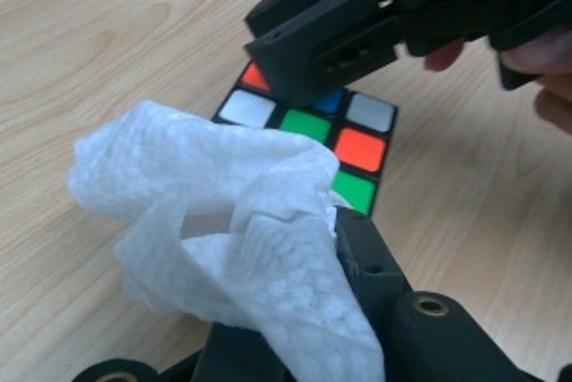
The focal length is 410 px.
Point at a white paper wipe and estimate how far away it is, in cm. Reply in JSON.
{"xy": [219, 191], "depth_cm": 8.4}
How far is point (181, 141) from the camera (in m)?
0.09
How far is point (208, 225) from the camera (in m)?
0.08
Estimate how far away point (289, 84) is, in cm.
12.4
